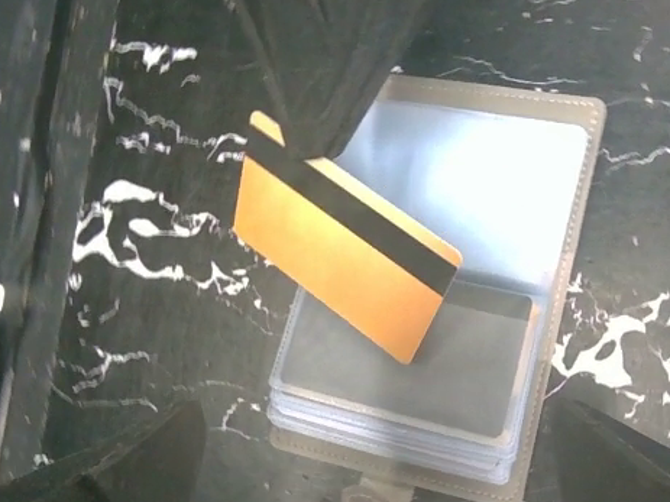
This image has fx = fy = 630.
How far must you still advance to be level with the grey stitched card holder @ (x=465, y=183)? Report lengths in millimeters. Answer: Something like 110mm.
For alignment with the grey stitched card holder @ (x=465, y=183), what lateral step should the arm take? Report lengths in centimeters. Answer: Looks like 3.9cm to the right.
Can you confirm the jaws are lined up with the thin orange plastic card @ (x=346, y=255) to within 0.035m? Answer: Yes.
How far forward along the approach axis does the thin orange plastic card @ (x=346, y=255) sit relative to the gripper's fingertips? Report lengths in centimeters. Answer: Approx. 7.1cm.
